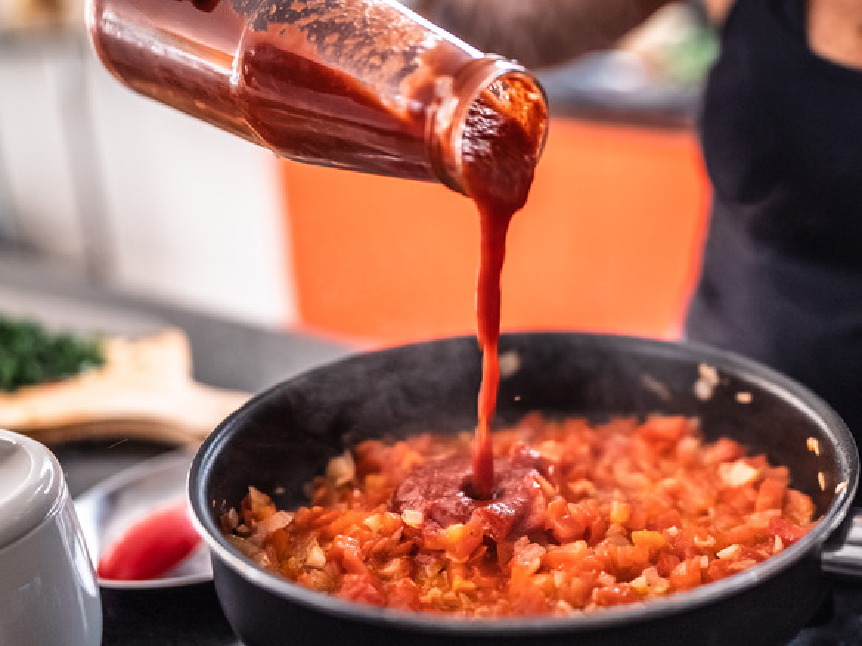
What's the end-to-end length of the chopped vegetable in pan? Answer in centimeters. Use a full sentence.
Lengthwise, the chopped vegetable in pan comes in at around 22.5cm.
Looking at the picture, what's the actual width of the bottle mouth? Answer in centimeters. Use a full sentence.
A gripper closing on the bottle mouth needs an opening of about 4.5cm.
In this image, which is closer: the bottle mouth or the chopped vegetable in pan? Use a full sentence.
Between the chopped vegetable in pan and the bottle mouth, the nearer to the camera turns out to be the bottle mouth.
